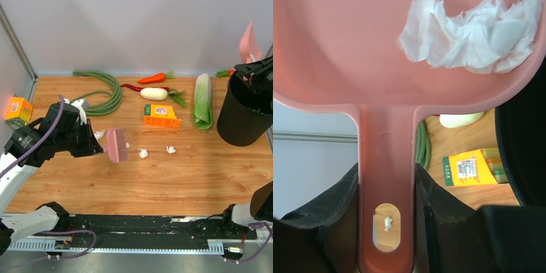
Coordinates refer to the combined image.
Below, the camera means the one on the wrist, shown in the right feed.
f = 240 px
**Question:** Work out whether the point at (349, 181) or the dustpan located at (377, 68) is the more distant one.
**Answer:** The dustpan located at (377, 68)

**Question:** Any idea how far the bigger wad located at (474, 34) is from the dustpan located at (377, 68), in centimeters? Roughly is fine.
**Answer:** Approx. 5 cm

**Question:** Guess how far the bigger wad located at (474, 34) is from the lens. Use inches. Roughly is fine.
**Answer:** Approx. 5 in

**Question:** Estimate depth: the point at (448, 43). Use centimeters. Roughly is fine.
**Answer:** Approx. 12 cm

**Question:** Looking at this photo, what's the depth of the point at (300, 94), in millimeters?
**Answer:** Approx. 115 mm

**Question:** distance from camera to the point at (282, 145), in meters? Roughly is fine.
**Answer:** Approx. 0.96 m

